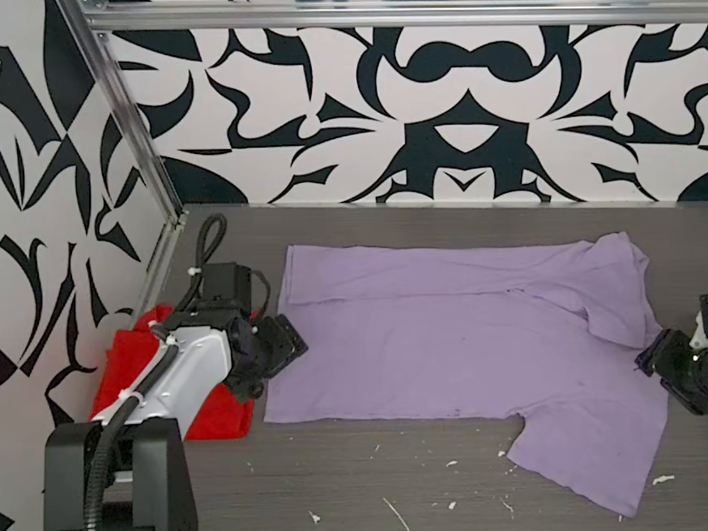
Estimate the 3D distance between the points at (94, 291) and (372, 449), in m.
0.54
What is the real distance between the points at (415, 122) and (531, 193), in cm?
29.4
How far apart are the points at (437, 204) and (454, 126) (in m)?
0.19
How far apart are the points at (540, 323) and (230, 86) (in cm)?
68.5
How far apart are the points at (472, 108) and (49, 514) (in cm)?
88.7
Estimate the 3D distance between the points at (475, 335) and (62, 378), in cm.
64.2
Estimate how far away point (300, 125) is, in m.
1.14
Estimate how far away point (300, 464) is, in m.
0.90
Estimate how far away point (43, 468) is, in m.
0.45
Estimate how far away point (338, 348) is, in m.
1.04
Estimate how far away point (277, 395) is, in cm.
97.4
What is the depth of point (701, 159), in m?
1.20
